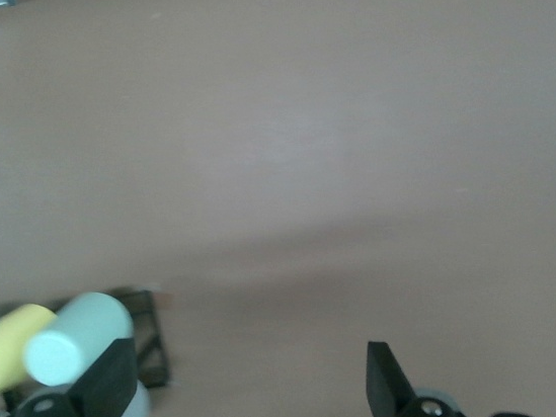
Is the mint cup at column 76, row 339 in front of the rack at column 152, row 337, as seen from the camera? Yes or no?
Answer:
Yes
How long would a straight line from the mint cup at column 76, row 339 to the rack at column 152, row 337 be? No need to be exact.
Answer:
15 centimetres
Can you tell me whether the spot at pixel column 49, row 355 or the spot at pixel column 142, row 382 is closer to the camera?
Answer:
The spot at pixel column 49, row 355
Which is farther from the spot the photo was taken from, the spot at pixel column 405, row 91 or the spot at pixel column 36, row 359?
Answer:
The spot at pixel column 405, row 91
